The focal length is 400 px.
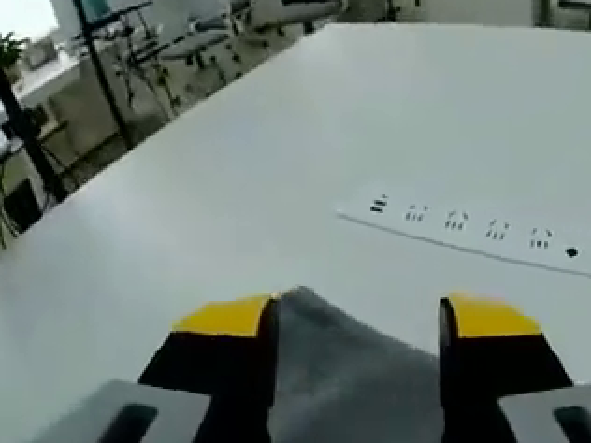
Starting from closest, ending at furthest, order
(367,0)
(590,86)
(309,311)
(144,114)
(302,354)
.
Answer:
1. (302,354)
2. (309,311)
3. (590,86)
4. (367,0)
5. (144,114)

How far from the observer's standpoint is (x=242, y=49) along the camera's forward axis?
4.021 meters

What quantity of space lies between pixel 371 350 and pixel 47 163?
82.3 cm

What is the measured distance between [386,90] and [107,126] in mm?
2852

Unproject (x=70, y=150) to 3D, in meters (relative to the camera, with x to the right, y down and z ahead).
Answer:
(-1.899, -0.472, 2.884)

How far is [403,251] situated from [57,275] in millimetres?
449

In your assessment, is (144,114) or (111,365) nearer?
(111,365)

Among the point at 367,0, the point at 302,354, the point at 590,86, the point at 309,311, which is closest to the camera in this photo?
the point at 302,354

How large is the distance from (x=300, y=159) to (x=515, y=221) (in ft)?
0.969

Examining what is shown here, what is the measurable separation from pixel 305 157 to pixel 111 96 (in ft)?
5.403

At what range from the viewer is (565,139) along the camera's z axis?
395mm

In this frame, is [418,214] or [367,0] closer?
[418,214]

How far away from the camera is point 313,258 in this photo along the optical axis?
1.291ft

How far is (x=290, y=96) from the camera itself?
2.308 feet

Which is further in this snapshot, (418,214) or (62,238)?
(62,238)

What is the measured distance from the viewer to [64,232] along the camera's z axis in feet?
1.812

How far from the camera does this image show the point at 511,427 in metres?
0.058

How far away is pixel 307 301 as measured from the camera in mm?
356

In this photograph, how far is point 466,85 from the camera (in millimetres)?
558

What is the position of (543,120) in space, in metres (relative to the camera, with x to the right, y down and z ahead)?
(0.325, -0.119, 0.433)

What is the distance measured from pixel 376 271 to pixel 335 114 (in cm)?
32.6

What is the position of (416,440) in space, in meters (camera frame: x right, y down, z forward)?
(0.075, 0.158, 0.235)

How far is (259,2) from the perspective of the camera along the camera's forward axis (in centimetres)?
313.6
